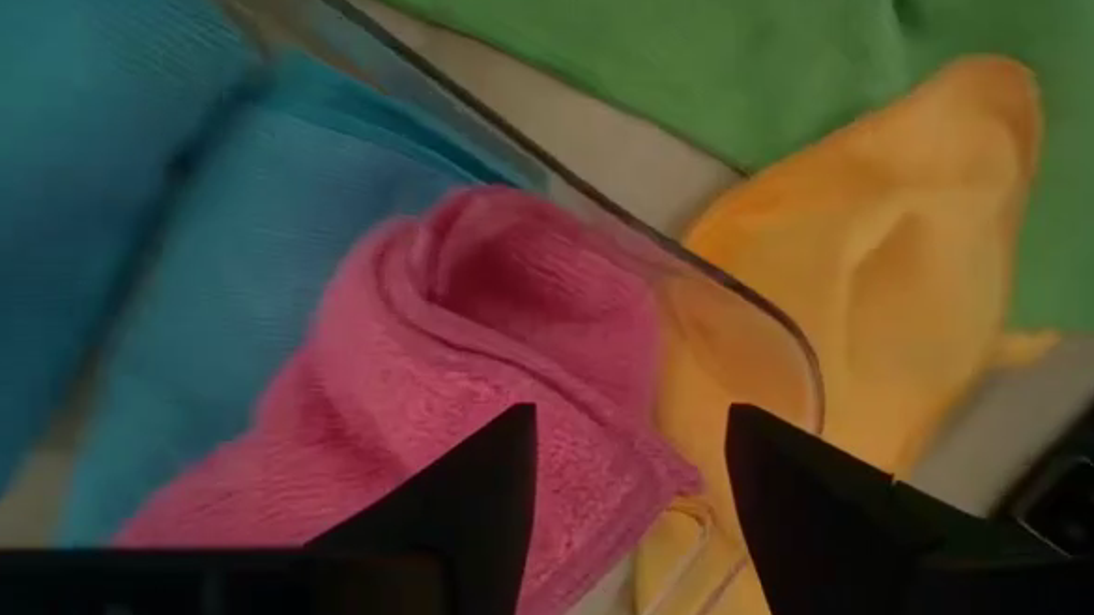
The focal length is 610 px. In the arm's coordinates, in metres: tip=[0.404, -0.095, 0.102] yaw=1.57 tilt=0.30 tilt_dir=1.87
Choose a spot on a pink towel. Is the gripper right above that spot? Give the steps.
Pink towel: pixel (483, 314)
Going straight down, the gripper lands at: (588, 375)
Offset right in the picture ~ -0.022 m
Offset up in the picture ~ 0.012 m
Picture right, in the arm's axes = (cos(yaw), sin(yaw)) = (cos(1.57), sin(1.57)) = (0.001, 1.000)
Picture up, in the arm's axes = (-sin(yaw), cos(yaw)) = (-1.000, 0.001)
Move = offset right * picture right + offset up * picture up = -0.022 * (0.001, 1.000) + 0.012 * (-1.000, 0.001) = (-0.012, -0.022) m
New position = tip + move = (0.404, -0.095) + (-0.012, -0.022) = (0.392, -0.117) m
Length of the move = sqrt((-0.012)**2 + (-0.022)**2) = 0.025 m
Lined up (within 0.02 m)? 0.025 >= 0.02, so no
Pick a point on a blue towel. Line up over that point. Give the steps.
Blue towel: pixel (152, 49)
Going straight down, the gripper lands at: (588, 375)
Offset right in the picture ~ -0.089 m
Offset up in the picture ~ 0.072 m
Picture right, in the arm's axes = (cos(yaw), sin(yaw)) = (cos(1.57), sin(1.57)) = (0.001, 1.000)
Picture up, in the arm's axes = (-sin(yaw), cos(yaw)) = (-1.000, 0.001)
Move = offset right * picture right + offset up * picture up = -0.089 * (0.001, 1.000) + 0.072 * (-1.000, 0.001) = (-0.072, -0.089) m
New position = tip + move = (0.404, -0.095) + (-0.072, -0.089) = (0.332, -0.184) m
Length of the move = sqrt((-0.072)**2 + (-0.089)**2) = 0.114 m
Lined up before the move (within 0.02 m)? 0.114 >= 0.02, so no
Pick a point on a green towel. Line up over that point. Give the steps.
Green towel: pixel (750, 64)
Going straight down, the gripper lands at: (588, 375)
Offset right in the picture ~ 0.068 m
Offset up in the picture ~ 0.078 m
Picture right, in the arm's axes = (cos(yaw), sin(yaw)) = (cos(1.57), sin(1.57)) = (0.001, 1.000)
Picture up, in the arm's axes = (-sin(yaw), cos(yaw)) = (-1.000, 0.001)
Move = offset right * picture right + offset up * picture up = 0.068 * (0.001, 1.000) + 0.078 * (-1.000, 0.001) = (-0.078, 0.068) m
New position = tip + move = (0.404, -0.095) + (-0.078, 0.068) = (0.326, -0.027) m
Length of the move = sqrt((-0.078)**2 + 0.068**2) = 0.103 m
Lined up before the move (within 0.02 m)? 0.103 >= 0.02, so no
